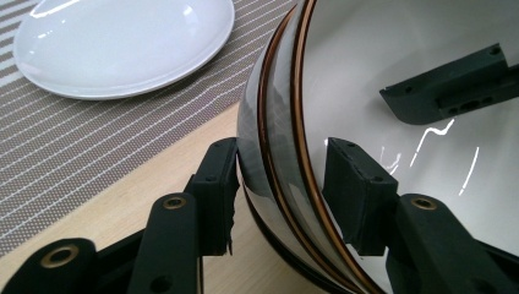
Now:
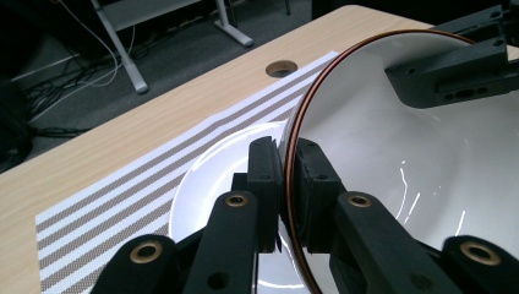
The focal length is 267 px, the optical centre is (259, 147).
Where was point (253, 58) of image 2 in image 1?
out of view
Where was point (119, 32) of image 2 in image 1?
out of view
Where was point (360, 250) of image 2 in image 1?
on the gripper
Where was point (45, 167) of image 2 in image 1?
out of view
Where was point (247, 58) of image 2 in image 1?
out of view
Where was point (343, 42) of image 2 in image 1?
out of view
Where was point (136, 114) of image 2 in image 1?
out of view
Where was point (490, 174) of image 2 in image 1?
out of view
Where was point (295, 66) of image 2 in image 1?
out of view
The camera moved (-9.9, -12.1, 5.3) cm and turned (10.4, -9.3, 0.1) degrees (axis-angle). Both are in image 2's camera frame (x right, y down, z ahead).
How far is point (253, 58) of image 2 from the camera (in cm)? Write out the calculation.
Match in image 1: out of view, so can't triangulate
Depth ≈ 44.5 cm
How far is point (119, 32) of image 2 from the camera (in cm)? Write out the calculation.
Match in image 1: out of view, so can't triangulate
Depth ≈ 172.6 cm
